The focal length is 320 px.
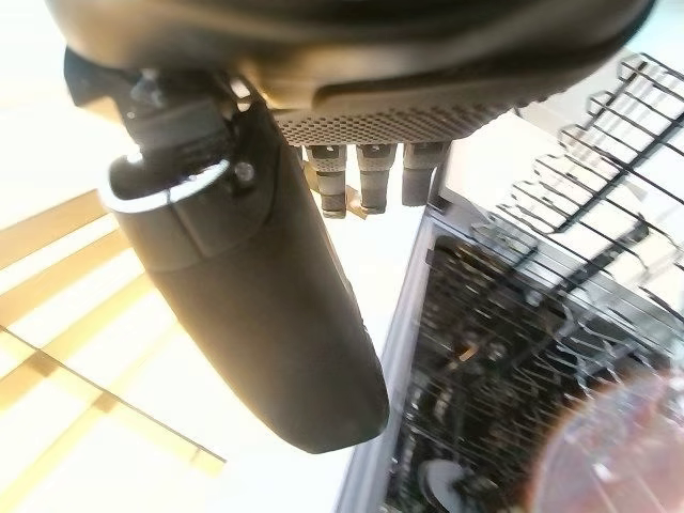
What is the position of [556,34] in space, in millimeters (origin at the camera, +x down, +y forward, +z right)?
(-31, 44, 29)

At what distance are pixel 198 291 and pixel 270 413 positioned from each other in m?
0.04

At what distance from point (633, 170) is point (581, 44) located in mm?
481

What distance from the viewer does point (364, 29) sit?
42 millimetres

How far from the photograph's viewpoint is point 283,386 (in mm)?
77

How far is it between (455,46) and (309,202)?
3.5cm

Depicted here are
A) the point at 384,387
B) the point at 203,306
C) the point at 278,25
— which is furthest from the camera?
the point at 384,387

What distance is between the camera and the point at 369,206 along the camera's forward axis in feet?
0.59

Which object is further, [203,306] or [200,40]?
[203,306]

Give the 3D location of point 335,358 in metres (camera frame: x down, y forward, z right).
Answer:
(0.023, 0.078, -0.002)

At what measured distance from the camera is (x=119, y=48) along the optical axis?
0.04 metres

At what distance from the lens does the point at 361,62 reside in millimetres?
48

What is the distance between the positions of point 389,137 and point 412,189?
7.4 cm

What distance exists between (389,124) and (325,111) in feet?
0.05

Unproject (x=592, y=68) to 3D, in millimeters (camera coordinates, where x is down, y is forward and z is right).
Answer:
(-30, 50, 39)

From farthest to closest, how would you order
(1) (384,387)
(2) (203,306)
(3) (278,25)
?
(1) (384,387) → (2) (203,306) → (3) (278,25)

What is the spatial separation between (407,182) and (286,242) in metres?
0.10

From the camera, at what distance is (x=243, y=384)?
7.5 centimetres

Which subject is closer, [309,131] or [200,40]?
[200,40]

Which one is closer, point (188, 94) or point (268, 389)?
point (188, 94)

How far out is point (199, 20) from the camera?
41 millimetres

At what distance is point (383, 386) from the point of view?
9.8 centimetres

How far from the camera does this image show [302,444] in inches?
3.51
